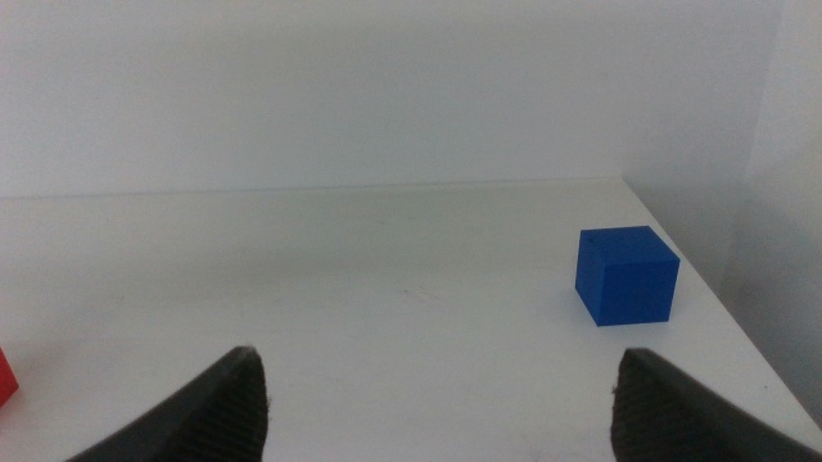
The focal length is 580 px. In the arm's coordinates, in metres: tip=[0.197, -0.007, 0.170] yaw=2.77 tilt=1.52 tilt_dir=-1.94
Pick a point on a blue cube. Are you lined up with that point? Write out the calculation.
Blue cube: pixel (626, 261)
Where the gripper would land if lowered vertically: below the picture
Error right in the picture ≈ 0.126 m
Error up in the picture ≈ 0.247 m
Picture right, in the arm's axes = (cos(yaw), sin(yaw)) = (cos(2.77), sin(2.77)) = (-0.932, 0.363)
Picture up, in the arm's axes = (-sin(yaw), cos(yaw)) = (-0.363, -0.932)
Move = error right × picture right + error up × picture up = 0.126 × (-0.932, 0.363) + 0.247 × (-0.363, -0.932) = (-0.207, -0.184) m
New position = tip + move = (0.197, -0.007) + (-0.207, -0.184) = (-0.010, -0.191) m
Length of the move = √((-0.207)² + (-0.184)²) = 0.277 m
Lined up (within 0.02 m)? 0.277 ≥ 0.02, so no
